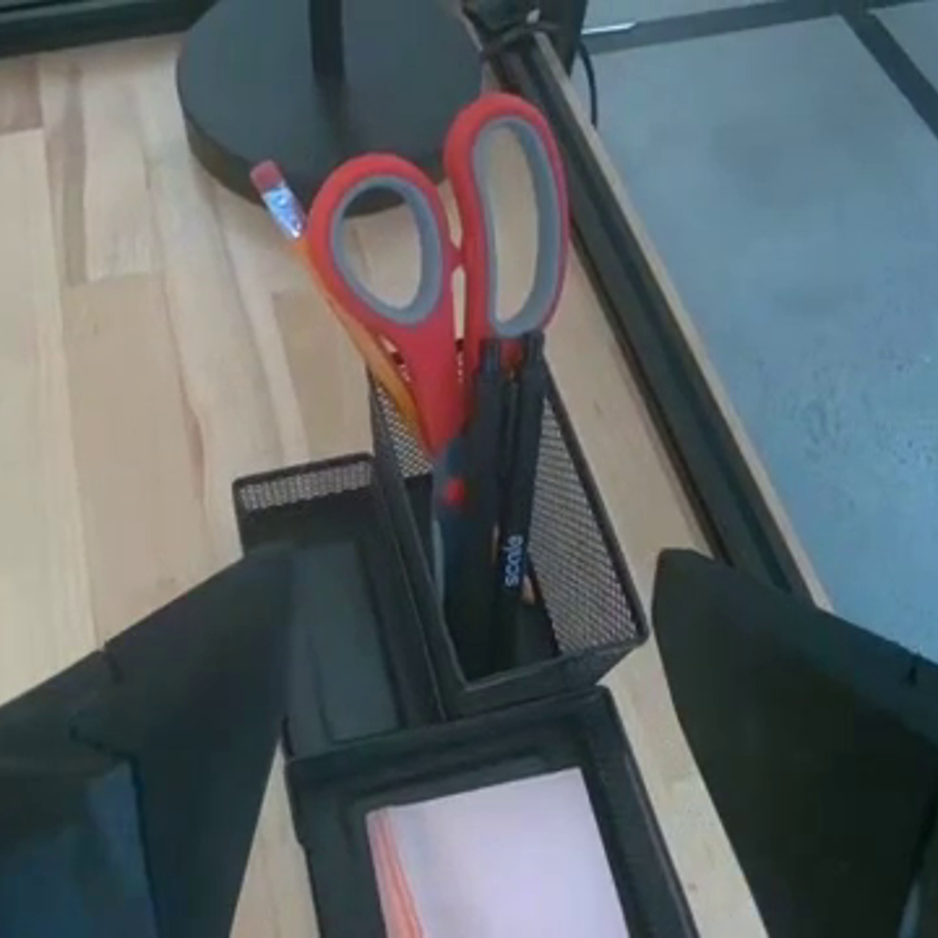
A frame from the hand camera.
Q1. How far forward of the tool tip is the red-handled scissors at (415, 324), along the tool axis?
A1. 13.7 centimetres

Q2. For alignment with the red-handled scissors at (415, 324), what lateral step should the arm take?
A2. left: 0.5 centimetres

